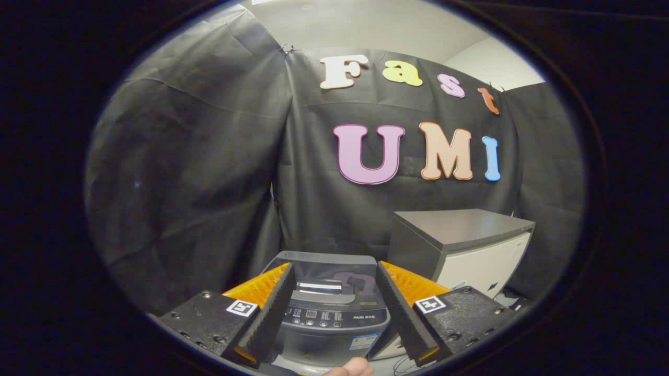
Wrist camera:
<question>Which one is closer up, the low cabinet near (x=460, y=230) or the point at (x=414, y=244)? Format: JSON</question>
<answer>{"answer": "low cabinet near (x=460, y=230)"}</answer>
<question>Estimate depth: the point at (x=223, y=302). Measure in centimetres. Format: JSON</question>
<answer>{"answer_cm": 5.7}</answer>
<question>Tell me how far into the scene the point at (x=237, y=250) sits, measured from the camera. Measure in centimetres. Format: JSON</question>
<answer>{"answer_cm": 43.3}</answer>
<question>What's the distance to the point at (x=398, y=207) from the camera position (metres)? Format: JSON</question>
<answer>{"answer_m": 0.724}</answer>
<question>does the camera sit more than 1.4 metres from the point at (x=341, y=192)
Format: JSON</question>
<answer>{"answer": false}</answer>
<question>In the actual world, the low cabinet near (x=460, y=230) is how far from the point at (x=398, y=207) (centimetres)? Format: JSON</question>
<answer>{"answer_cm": 44.5}</answer>
